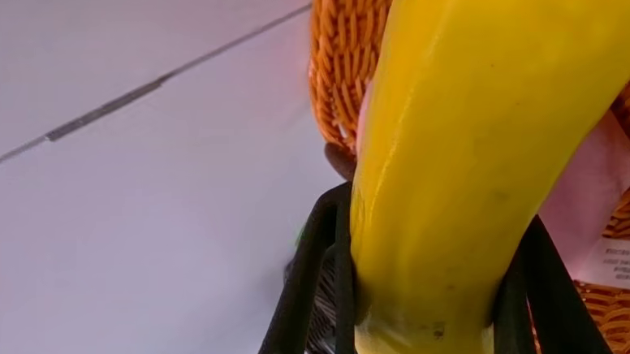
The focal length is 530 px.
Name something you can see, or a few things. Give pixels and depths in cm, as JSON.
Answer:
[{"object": "banana", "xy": [479, 131], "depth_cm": 7.3}, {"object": "peach", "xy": [589, 196], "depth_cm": 18.6}]

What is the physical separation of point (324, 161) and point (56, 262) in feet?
0.594

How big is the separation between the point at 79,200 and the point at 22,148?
47 mm

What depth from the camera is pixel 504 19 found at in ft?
0.210

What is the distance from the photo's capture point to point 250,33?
0.229m

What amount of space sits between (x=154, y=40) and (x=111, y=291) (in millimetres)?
196

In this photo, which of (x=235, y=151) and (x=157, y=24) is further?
(x=235, y=151)

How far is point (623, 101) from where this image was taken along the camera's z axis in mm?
207

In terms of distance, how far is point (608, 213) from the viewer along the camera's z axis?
0.198 meters

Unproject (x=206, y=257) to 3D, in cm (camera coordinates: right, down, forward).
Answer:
(-7.7, 5.9, 38.9)

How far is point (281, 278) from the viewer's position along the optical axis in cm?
55.6

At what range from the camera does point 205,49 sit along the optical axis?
0.222 metres

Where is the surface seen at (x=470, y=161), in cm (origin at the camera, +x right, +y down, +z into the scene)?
(2.3, -0.2, 7.6)

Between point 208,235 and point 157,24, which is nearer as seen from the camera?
point 157,24

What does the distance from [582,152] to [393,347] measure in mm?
122

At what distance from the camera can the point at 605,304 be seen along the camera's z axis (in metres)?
0.189

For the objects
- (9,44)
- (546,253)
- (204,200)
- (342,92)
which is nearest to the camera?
(546,253)

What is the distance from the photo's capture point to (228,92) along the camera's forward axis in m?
0.252
